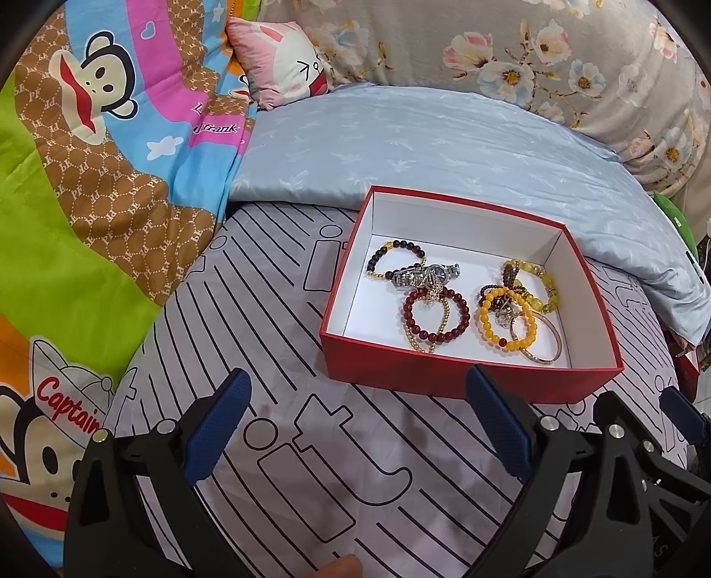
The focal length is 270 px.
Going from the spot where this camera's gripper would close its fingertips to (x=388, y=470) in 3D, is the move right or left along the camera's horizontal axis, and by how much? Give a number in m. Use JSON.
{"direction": "right", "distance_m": 0.023}

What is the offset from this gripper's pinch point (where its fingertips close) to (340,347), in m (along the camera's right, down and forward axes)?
(-0.008, -0.001, 0.027)

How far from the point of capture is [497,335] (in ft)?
0.698

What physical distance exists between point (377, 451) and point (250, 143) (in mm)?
526

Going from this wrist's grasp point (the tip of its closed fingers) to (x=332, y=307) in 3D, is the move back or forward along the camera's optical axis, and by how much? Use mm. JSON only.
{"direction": "forward", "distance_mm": 39}

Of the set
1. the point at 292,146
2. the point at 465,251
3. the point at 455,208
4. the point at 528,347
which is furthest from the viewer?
the point at 292,146

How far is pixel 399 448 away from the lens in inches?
6.56

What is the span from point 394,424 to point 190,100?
612mm

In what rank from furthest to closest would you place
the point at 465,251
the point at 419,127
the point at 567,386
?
the point at 419,127
the point at 465,251
the point at 567,386

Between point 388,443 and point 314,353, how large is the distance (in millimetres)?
93

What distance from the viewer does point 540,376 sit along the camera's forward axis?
5.51 inches

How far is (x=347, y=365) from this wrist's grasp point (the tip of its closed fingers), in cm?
4.7

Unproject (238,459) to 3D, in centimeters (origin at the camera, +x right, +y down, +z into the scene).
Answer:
(-8.4, 12.3, 15.6)

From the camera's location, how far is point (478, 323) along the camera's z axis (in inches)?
9.18

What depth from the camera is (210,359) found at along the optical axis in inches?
8.19

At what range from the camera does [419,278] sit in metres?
0.254

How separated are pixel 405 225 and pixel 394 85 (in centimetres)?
87.9

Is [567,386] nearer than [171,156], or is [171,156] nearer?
[567,386]

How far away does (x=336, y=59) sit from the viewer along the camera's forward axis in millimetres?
758

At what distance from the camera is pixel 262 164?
373mm

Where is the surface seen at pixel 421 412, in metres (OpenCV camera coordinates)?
(0.049, 0.091, 0.183)

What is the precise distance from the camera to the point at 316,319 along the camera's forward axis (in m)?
0.239

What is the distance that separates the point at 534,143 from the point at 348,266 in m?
0.703

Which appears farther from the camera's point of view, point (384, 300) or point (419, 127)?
point (419, 127)

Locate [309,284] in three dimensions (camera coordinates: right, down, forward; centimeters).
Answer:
(-4.4, -0.4, 26.5)

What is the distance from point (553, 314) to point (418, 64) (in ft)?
3.187
